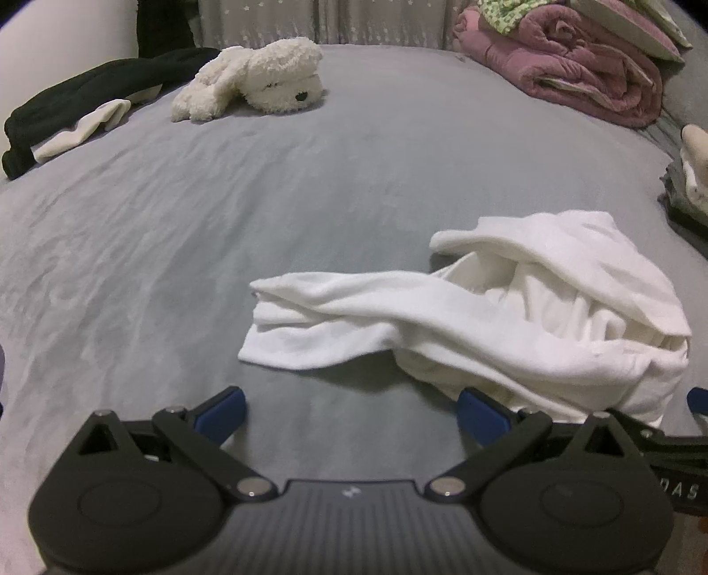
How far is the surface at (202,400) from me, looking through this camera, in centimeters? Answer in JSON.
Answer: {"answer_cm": 14.9}
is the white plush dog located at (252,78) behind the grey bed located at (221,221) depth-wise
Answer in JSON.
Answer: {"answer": true}
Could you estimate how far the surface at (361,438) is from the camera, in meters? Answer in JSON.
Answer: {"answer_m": 0.141}
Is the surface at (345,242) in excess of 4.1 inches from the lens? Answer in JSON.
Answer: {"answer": true}
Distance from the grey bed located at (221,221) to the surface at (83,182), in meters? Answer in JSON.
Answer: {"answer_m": 0.289}
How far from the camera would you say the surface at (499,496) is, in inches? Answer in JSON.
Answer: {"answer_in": 2.1}
